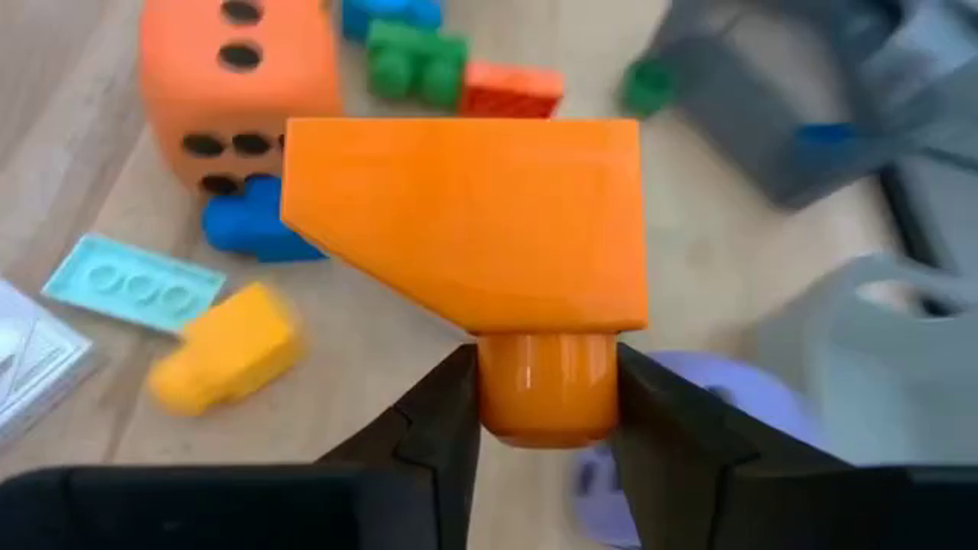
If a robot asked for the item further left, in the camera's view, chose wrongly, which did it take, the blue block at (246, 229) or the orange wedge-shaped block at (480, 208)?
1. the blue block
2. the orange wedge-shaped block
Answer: 2
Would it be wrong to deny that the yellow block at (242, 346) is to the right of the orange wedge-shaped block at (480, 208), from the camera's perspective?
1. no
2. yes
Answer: 1
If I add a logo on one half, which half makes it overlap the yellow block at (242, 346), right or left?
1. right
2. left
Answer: 2
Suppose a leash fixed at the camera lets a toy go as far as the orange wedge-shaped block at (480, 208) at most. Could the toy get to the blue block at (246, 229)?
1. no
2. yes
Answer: 1
